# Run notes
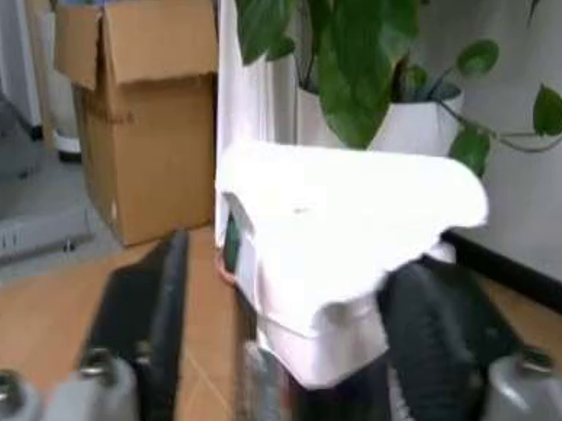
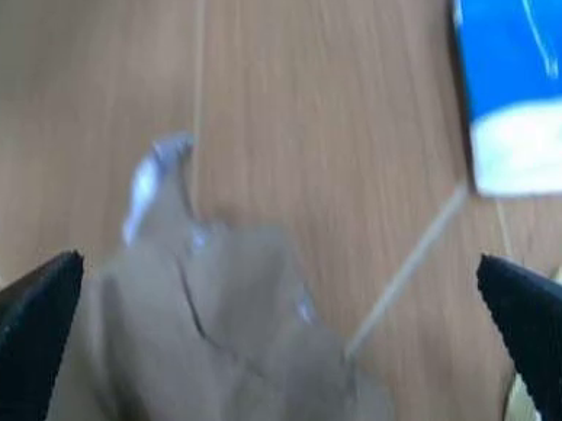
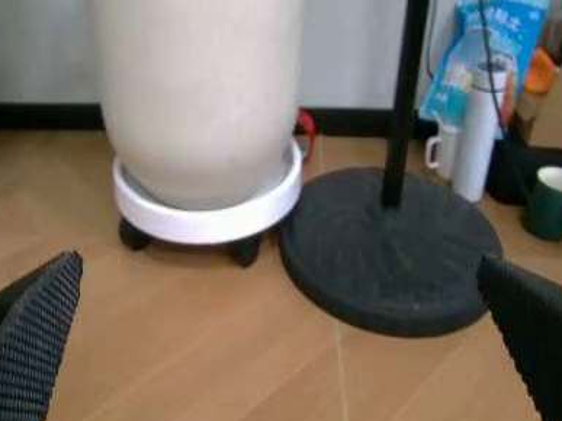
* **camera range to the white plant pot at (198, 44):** 0.74m
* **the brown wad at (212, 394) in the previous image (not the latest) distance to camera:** 0.20m
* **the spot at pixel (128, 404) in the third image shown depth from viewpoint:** 0.68m
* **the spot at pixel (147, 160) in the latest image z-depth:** 0.82m
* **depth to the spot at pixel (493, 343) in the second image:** 0.22m
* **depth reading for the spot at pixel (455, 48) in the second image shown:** 0.28m
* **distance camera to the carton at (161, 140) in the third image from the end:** 1.47m
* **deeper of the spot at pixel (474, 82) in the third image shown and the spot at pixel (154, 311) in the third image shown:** the spot at pixel (474, 82) in the third image shown
